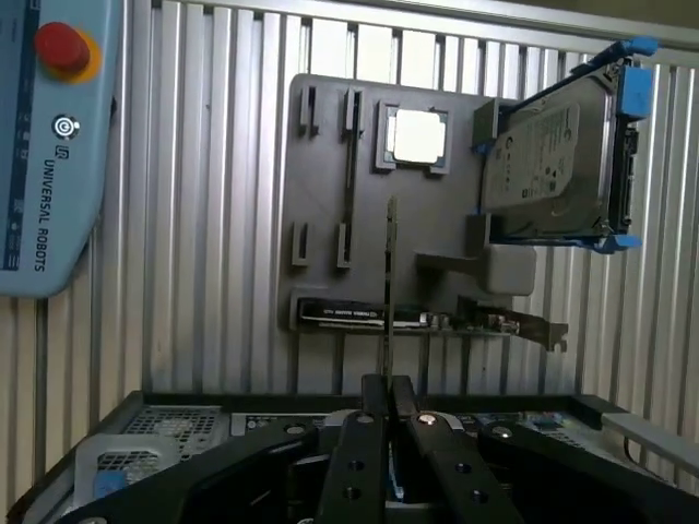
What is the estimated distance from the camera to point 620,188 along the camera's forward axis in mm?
241

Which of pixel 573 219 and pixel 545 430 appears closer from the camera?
pixel 573 219

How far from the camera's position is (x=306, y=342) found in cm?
37.5

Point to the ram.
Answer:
[388, 273]

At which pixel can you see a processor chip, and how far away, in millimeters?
(419,137), 358 millimeters

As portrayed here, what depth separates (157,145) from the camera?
1.146 ft

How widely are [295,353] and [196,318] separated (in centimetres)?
8.9

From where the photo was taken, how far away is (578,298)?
1.369 ft

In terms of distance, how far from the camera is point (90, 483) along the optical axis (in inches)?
8.26

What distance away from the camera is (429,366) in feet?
1.296

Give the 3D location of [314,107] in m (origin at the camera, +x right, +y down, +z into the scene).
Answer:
(-0.029, -0.132, 0.354)

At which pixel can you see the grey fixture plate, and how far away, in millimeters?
(437, 229), 380 millimeters

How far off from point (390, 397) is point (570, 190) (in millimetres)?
203

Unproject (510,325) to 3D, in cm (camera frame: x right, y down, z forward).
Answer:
(11.8, 4.3, 31.3)

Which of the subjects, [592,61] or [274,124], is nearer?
[592,61]

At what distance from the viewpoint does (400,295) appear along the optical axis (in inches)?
14.83

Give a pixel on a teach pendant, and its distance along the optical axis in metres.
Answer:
[45,164], 0.297 metres

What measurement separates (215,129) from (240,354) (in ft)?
0.623

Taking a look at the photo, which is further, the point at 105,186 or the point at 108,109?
the point at 105,186

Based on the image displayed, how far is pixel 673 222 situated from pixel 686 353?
0.444 ft

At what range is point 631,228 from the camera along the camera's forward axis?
42.5 centimetres
